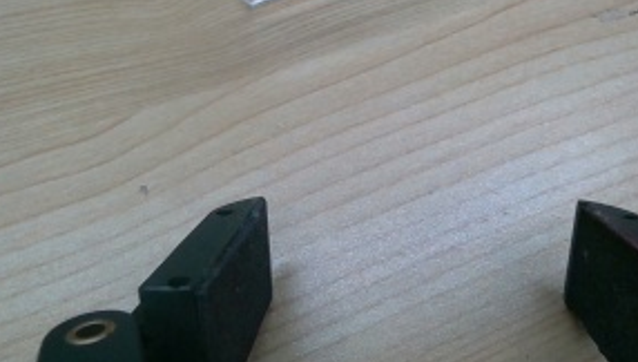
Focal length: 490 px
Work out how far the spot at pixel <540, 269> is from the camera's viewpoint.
~15.7cm
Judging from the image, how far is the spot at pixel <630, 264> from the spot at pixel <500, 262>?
~7.6cm
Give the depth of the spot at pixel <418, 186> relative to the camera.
~17.3cm
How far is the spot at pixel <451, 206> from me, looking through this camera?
~16.9cm
